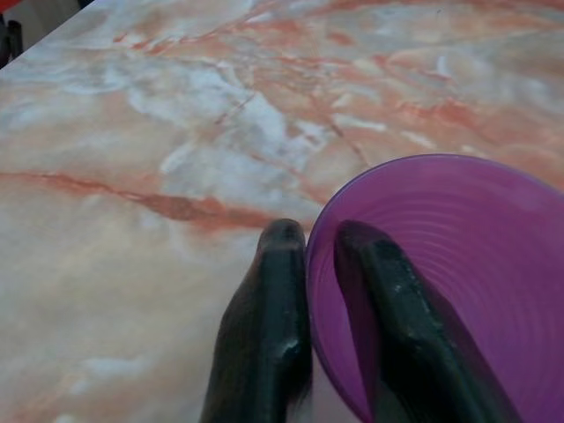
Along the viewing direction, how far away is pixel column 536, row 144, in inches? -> Around 9.5 in.
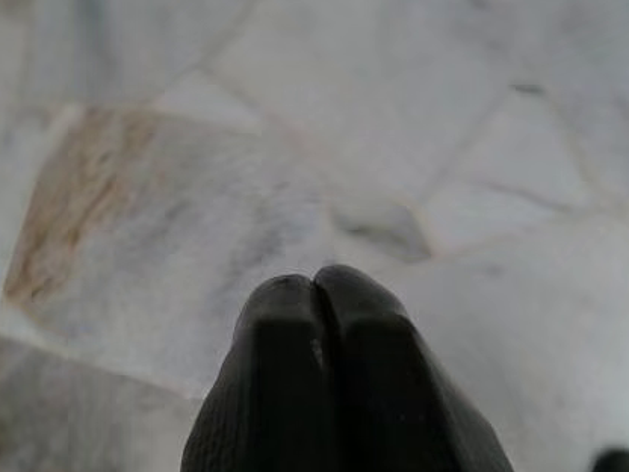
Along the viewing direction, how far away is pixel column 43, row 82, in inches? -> Around 32.2 in.
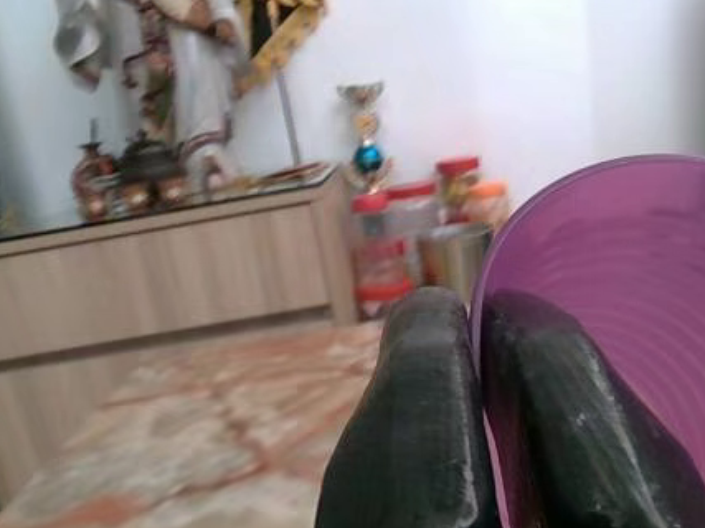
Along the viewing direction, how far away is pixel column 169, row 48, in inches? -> Around 48.2 in.
